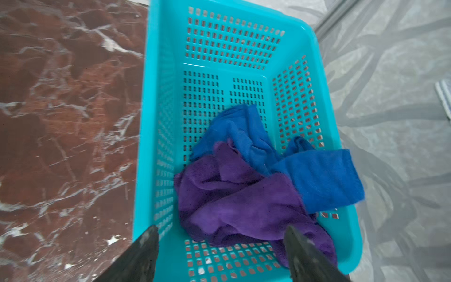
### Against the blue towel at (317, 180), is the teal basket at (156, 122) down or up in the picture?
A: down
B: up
B

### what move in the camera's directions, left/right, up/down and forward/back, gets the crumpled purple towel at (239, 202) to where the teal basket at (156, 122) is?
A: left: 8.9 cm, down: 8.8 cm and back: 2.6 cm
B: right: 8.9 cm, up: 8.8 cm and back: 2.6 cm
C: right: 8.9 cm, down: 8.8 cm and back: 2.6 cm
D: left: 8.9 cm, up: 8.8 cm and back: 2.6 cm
D

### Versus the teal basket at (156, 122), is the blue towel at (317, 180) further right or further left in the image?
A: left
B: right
B

